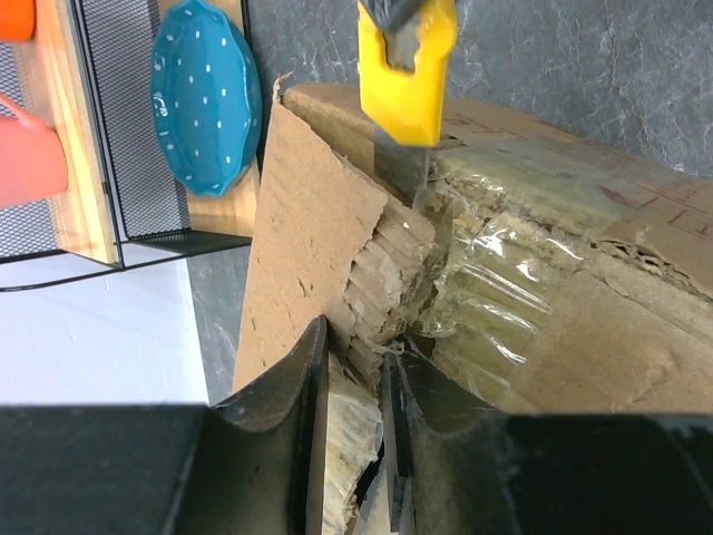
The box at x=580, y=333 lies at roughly 10.0 centimeters from the camera.
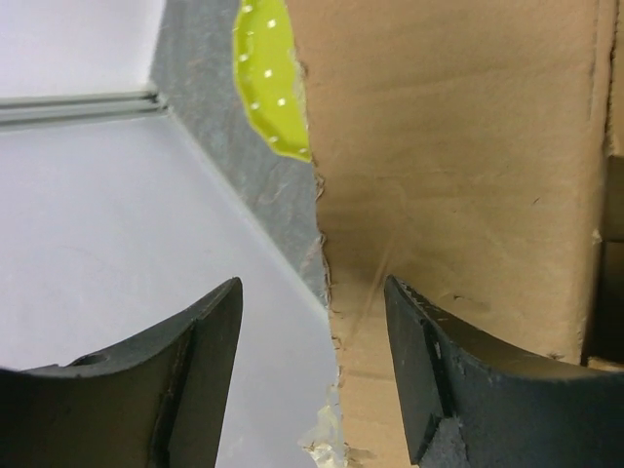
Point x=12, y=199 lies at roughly 45.7 centimeters from the camera.
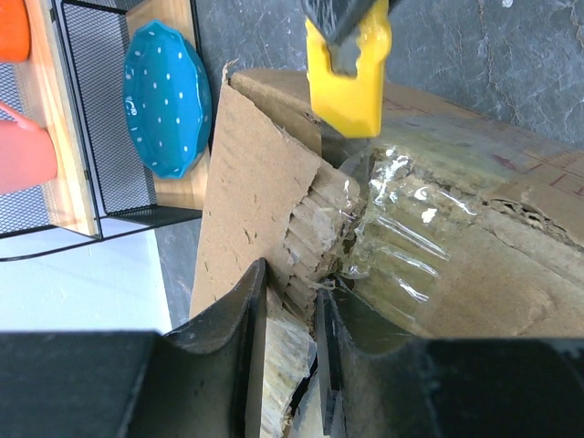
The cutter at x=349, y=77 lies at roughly 9.8 centimeters from the camera.
